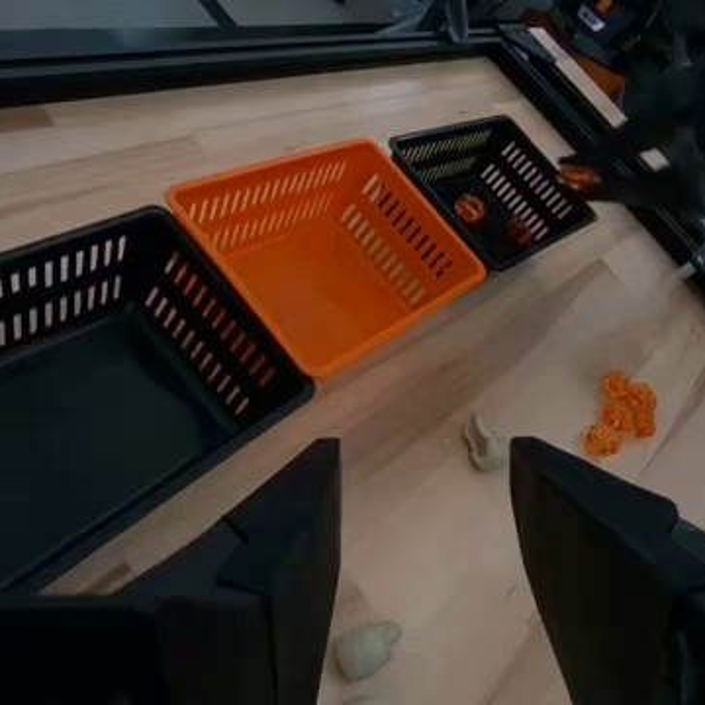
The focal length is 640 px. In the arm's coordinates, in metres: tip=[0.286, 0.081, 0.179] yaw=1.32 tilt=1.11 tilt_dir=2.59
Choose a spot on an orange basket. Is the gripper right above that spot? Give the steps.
Orange basket: pixel (328, 241)
Going straight down, the gripper lands at: (153, 679)
Offset right in the image ≈ 0.051 m
Offset up in the image ≈ 0.258 m
Image right, in the arm's axes = (cos(yaw), sin(yaw)) = (cos(1.32), sin(1.32)) = (0.248, 0.969)
Image up, in the arm's axes = (-sin(yaw), cos(yaw)) = (-0.969, 0.248)
Move = offset right × image right + offset up × image up = 0.051 × (0.248, 0.969) + 0.258 × (-0.969, 0.248) = (-0.237, 0.113) m
Goal = tip + move = (0.286, 0.081) + (-0.237, 0.113) = (0.049, 0.194) m
Length of the move = √((-0.237)² + 0.113²) = 0.263 m
Lined up (within 0.02 m)? 0.263 ≥ 0.02, so no
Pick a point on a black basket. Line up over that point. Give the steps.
Black basket: pixel (10, 398)
Going straight down, the gripper lands at: (153, 679)
Offset right in the image ≈ -0.082 m
Offset up in the image ≈ 0.098 m
Image right, in the arm's axes = (cos(yaw), sin(yaw)) = (cos(1.32), sin(1.32)) = (0.248, 0.969)
Image up, in the arm's axes = (-sin(yaw), cos(yaw)) = (-0.969, 0.248)
Move = offset right × image right + offset up × image up = -0.082 × (0.248, 0.969) + 0.098 × (-0.969, 0.248) = (-0.115, -0.055) m
Goal = tip + move = (0.286, 0.081) + (-0.115, -0.055) = (0.171, 0.026) m
Length of the move = √((-0.115)² + (-0.055)²) = 0.127 m
Lined up before the move (within 0.02 m)? 0.127 ≥ 0.02, so no
